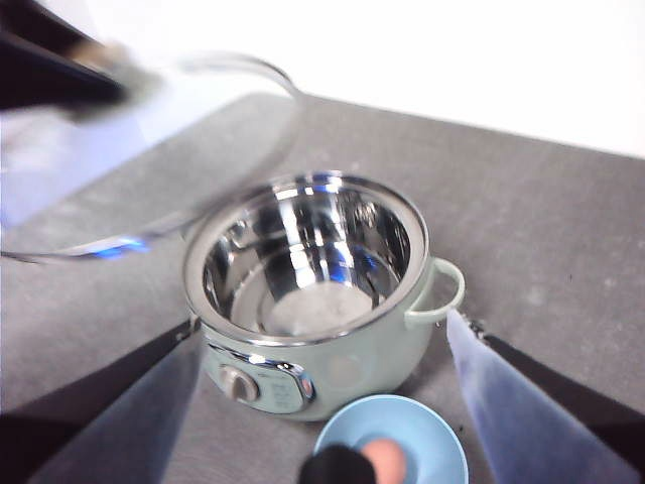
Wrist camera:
What distance is there between the point at (98, 298) and the egg @ (384, 459) in centimetres? If something is missing from the image, reply "n/a".
Close to 43.8 cm.
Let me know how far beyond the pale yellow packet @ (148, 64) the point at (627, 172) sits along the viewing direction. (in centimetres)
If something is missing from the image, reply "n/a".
n/a
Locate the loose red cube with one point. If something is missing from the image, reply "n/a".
n/a
